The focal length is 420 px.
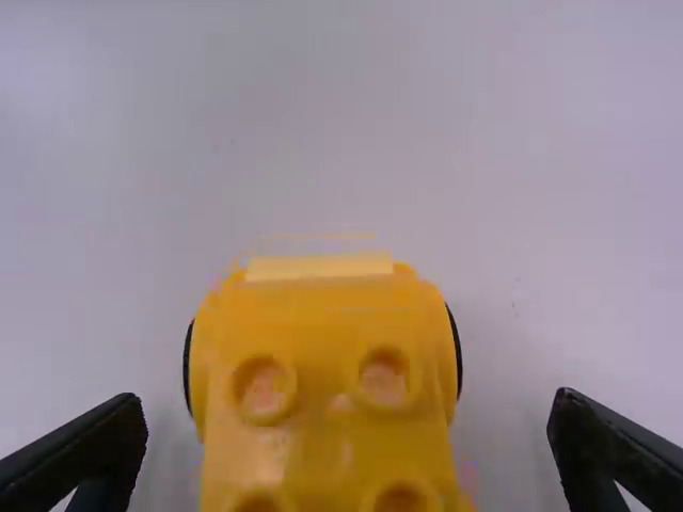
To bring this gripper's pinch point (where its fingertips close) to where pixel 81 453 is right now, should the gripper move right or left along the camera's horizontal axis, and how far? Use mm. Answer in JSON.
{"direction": "left", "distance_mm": 47}

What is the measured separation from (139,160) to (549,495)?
0.16 meters

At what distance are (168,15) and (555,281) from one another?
0.20 meters

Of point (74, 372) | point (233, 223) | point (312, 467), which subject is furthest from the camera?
point (233, 223)

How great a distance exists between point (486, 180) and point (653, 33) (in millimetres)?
127

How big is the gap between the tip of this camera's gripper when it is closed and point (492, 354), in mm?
49

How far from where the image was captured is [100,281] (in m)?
0.13

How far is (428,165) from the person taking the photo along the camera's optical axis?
0.494 ft

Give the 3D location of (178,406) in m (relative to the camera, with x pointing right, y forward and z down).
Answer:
(-0.043, 0.110, 0.039)

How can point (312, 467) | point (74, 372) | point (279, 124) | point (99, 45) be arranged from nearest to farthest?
point (312, 467) < point (74, 372) < point (279, 124) < point (99, 45)

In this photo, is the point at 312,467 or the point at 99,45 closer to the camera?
the point at 312,467

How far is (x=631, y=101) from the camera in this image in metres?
0.17

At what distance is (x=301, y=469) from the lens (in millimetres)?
59

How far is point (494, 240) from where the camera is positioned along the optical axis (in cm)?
13.6

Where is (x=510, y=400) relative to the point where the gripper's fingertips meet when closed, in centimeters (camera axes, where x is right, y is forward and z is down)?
(4.5, 1.8, 0.3)

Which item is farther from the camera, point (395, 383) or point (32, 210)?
point (32, 210)

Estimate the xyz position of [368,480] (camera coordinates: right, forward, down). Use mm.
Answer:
(4, 58, 31)

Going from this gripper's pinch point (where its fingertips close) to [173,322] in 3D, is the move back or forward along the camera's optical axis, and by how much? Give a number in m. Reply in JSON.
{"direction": "forward", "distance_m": 0.026}

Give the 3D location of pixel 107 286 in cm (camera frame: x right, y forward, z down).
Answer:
(-7.1, 12.6, 0.8)

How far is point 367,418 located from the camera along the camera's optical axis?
0.06 meters

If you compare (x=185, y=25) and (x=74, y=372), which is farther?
(x=185, y=25)

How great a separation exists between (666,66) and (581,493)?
18.8 cm

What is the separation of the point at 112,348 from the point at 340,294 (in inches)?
3.16

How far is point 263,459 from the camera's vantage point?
0.06 m

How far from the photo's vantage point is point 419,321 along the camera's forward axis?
7.0 cm

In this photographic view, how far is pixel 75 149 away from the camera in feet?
0.50
